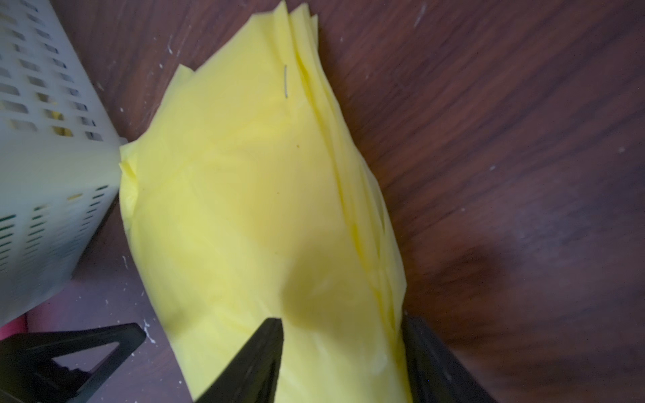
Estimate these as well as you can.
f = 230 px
Q: how far in front of the tool tip is the white perforated basket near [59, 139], along the approach
I need it in cm. Leave out the unit.
A: 7.0
Q: I'm trying to aim at the white perforated basket — tell me the sideways and up/down shift. I need it in cm. Leave out the unit. Use signs: + is right and down.
A: -15.8, -6.0
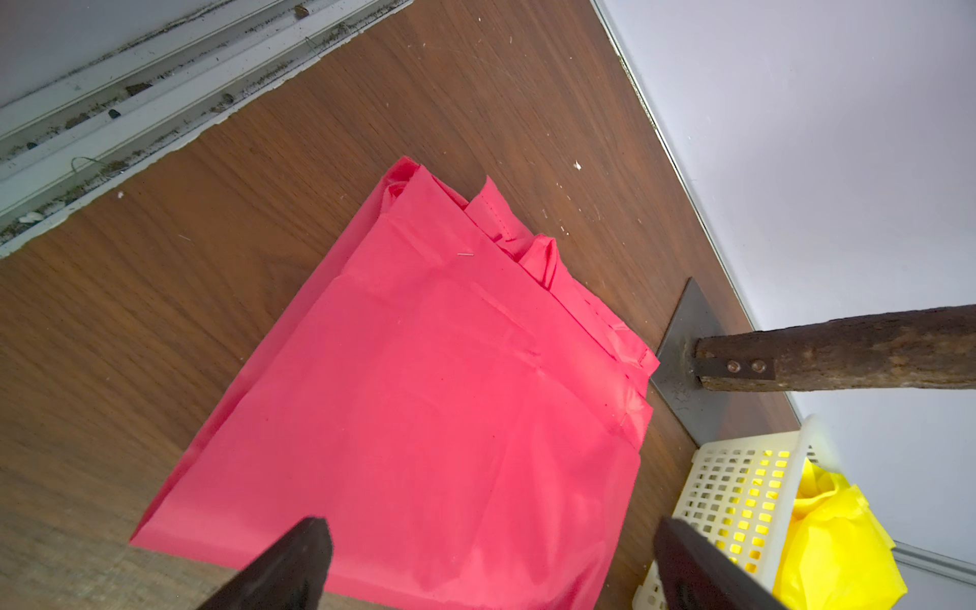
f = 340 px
Q: how far in front of the tool tip is the white perforated basket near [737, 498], along the approach
I need it in cm. Leave out the unit.
A: 14.1
